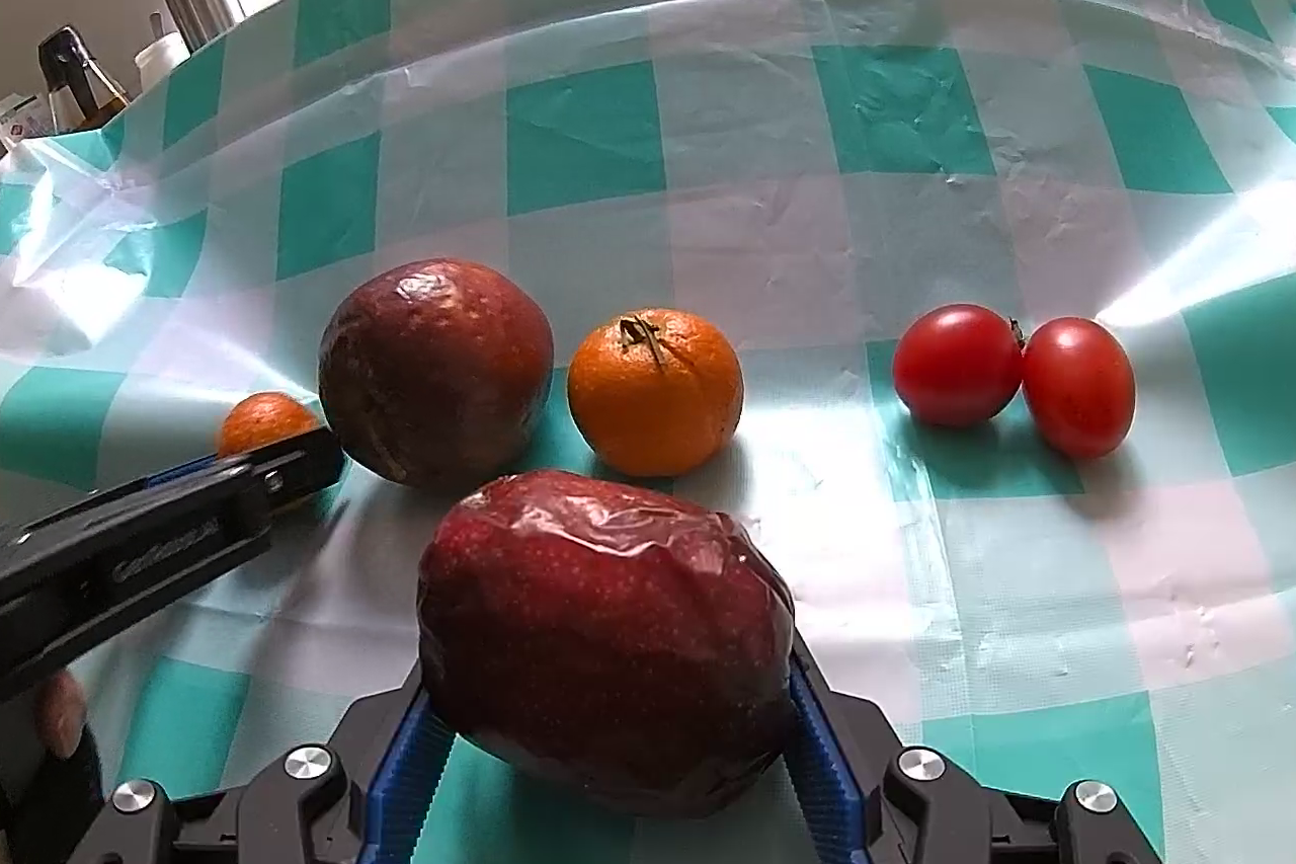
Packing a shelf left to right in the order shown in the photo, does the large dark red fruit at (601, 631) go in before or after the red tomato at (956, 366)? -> Before.
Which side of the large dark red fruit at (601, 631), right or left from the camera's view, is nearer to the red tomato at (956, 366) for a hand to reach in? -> Right.
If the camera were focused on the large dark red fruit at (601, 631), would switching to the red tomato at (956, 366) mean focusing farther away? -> Yes.
